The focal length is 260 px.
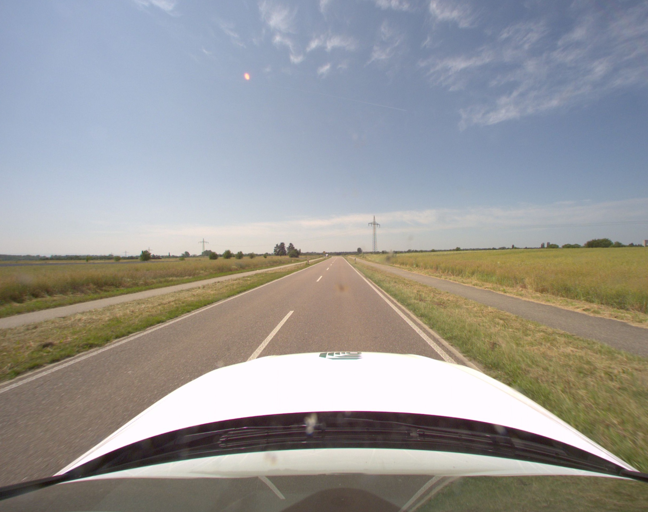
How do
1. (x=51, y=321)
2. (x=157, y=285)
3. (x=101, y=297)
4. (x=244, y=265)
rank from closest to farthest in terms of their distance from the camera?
(x=51, y=321) → (x=101, y=297) → (x=157, y=285) → (x=244, y=265)

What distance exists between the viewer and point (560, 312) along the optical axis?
737 cm

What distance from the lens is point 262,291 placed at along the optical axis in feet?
38.0

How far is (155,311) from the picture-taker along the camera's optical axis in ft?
26.9

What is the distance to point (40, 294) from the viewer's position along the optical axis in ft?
40.5

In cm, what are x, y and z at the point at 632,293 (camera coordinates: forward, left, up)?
(755, -954, -115)

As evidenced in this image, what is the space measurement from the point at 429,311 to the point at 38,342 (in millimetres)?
8324

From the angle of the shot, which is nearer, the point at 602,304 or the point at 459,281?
the point at 602,304

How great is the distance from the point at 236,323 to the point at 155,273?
18045 millimetres

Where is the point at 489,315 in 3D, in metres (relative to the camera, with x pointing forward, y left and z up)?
(6.47, -4.28, -1.50)

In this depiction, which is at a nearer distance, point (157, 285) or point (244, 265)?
point (157, 285)

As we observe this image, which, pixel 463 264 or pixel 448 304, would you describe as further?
pixel 463 264

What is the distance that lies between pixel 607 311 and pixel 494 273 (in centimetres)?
830

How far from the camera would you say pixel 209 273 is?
25.4 metres

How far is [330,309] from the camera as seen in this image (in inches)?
282

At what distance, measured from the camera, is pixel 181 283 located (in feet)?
61.6

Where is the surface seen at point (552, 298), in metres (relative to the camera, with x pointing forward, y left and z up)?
(9.23, -8.52, -1.57)

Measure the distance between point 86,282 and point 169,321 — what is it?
11.9 metres

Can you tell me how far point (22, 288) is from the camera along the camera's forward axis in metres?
11.8

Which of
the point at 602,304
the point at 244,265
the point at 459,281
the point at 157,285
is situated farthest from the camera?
the point at 244,265

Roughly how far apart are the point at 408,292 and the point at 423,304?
2.20 m

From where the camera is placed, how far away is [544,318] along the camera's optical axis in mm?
6744

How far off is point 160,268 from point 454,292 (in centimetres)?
2382
